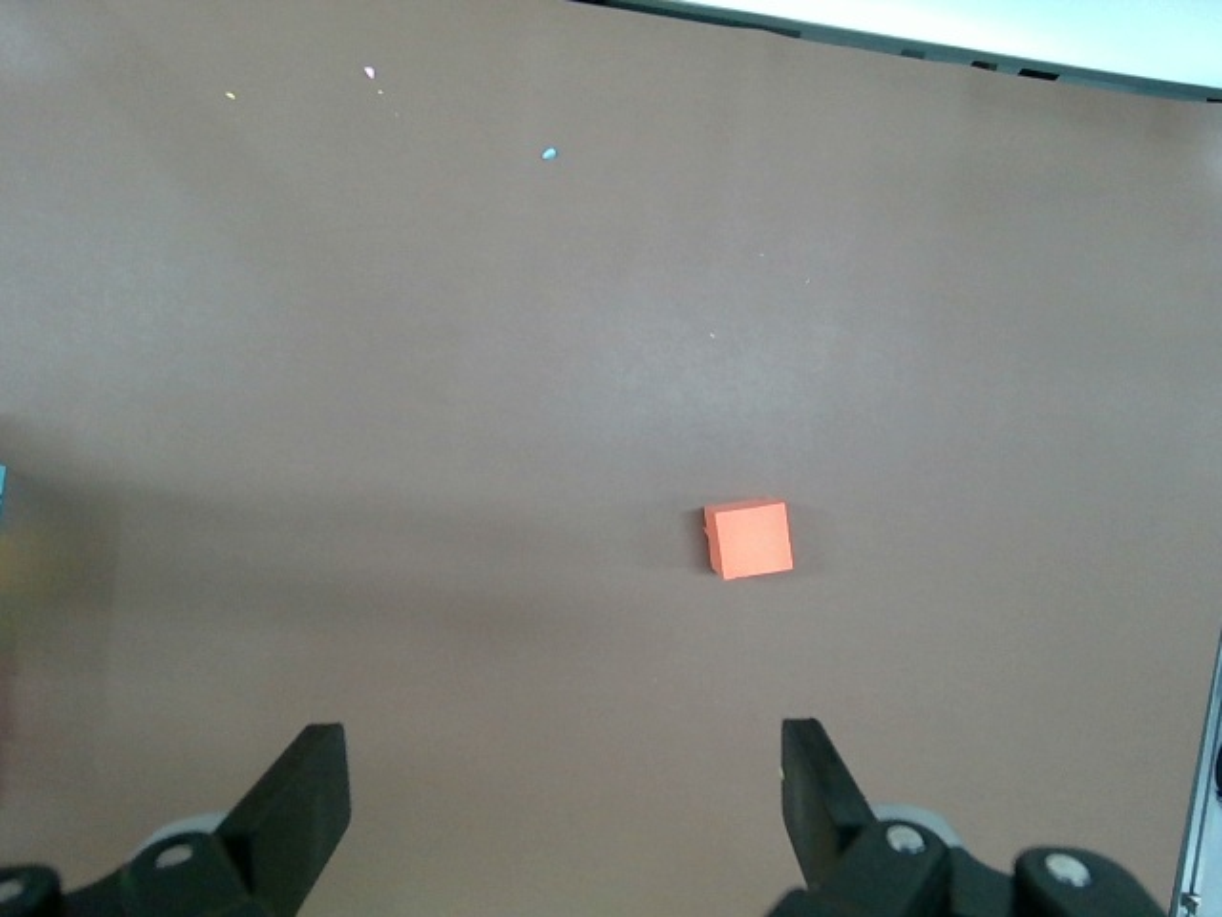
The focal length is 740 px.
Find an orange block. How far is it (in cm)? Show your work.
Pixel: (749, 530)
Edges: (709, 544), (786, 533)
Size in pixels = sqrt((786 - 709)^2 + (544 - 533)^2) = 78 px
Real size: about 6.7 cm
Depth = focal length * real size / size in pixels = 740 * 6.7 / 78 = 63.6 cm
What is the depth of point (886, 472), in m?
0.698
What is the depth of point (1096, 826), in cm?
72.0
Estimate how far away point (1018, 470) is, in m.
0.701
